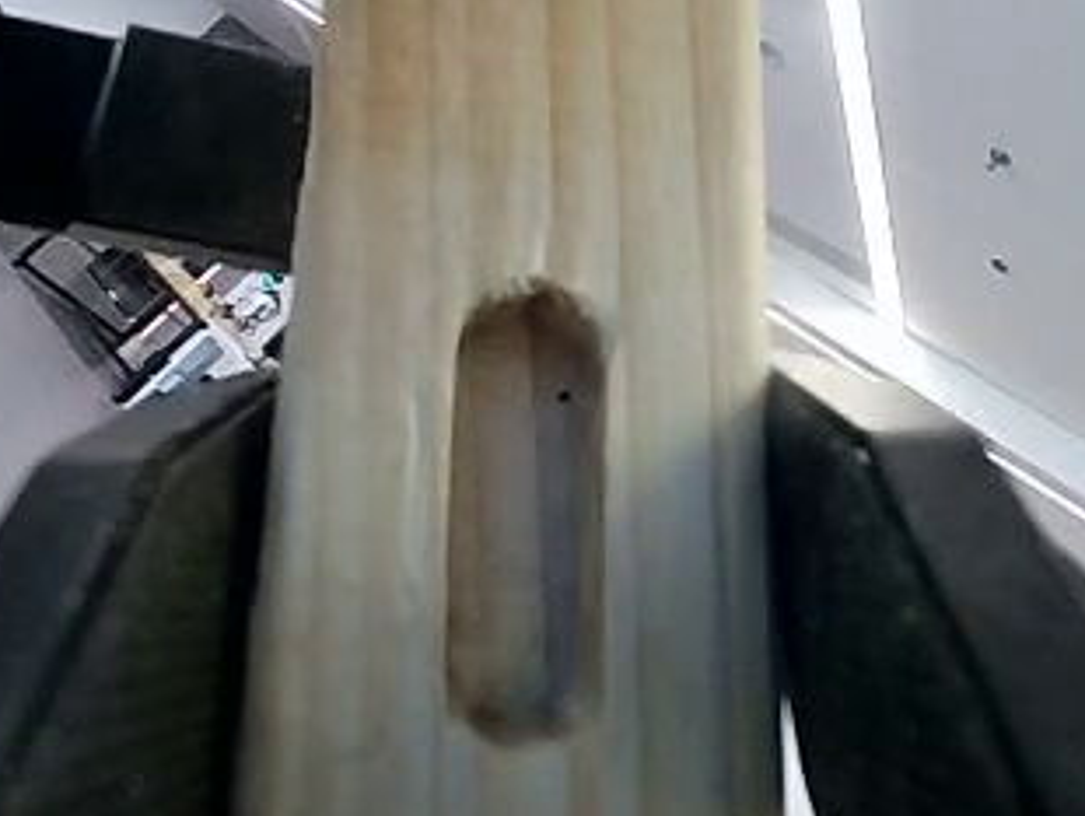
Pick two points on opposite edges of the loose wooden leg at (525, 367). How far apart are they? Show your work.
Actual size ≈ 3.7 cm
Edge pixels: (288, 367), (757, 367)
Size in the image = 757 - 288 = 469 px
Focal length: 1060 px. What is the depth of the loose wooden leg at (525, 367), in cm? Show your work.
Depth = focal length * actual size / size in the image = 1060 * 3.7 / 469 = 8.4 cm
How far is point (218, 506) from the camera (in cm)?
7.5
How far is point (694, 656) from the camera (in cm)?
7.9
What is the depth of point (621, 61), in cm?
9.4
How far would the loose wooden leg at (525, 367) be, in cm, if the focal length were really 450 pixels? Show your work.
Depth = focal length * actual size / size in the image = 450 * 3.7 / 469 = 3.6 cm
